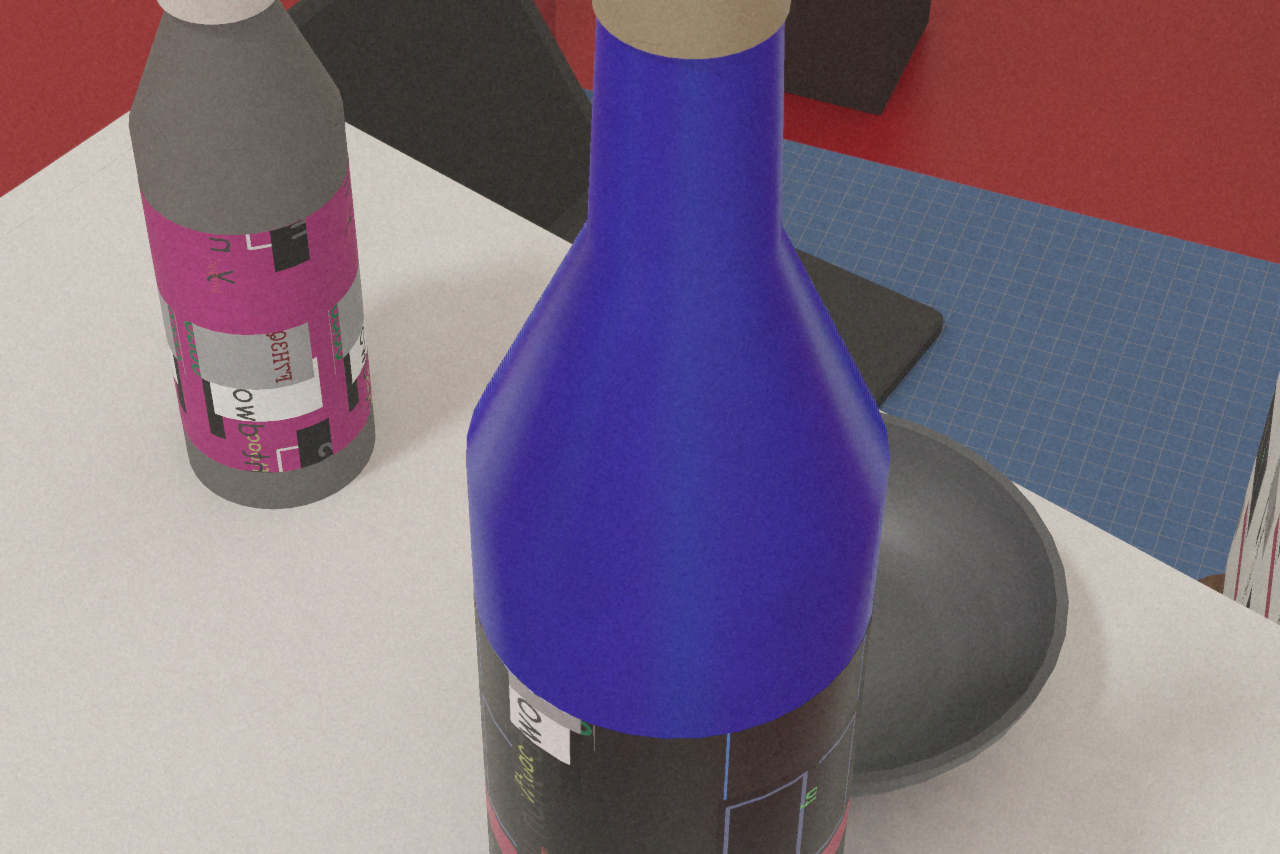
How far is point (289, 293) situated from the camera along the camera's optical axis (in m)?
0.62

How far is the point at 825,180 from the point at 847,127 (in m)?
1.08

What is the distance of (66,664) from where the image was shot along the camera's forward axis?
0.64 meters

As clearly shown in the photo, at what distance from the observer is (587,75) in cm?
251.6

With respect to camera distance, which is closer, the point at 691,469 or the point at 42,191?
the point at 691,469

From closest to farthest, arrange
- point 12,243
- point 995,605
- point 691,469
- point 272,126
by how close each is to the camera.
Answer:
point 691,469 < point 272,126 < point 995,605 < point 12,243

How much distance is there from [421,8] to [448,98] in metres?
0.05

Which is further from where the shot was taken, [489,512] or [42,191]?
[42,191]

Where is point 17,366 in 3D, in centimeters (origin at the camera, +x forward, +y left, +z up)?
(71.6, 18.2, 1.8)

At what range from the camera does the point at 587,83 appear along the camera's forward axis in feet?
8.22

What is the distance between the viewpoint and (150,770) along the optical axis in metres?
0.62

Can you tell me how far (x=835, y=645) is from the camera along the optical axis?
441mm

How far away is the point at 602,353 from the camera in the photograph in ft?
1.31

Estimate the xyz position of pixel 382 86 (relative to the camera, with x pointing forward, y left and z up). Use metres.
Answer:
(1.262, 0.132, 0.175)

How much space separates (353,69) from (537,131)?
0.412ft

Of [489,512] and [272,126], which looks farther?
[272,126]

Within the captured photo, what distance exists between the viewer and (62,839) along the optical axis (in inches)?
23.69

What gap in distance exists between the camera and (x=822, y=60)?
8.033 feet

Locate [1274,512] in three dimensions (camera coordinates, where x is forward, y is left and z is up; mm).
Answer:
(808, -209, -28)

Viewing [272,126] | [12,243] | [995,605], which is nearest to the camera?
[272,126]

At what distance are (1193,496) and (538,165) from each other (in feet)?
1.28

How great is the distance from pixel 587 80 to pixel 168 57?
1944 millimetres

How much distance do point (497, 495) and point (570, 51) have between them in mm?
2158
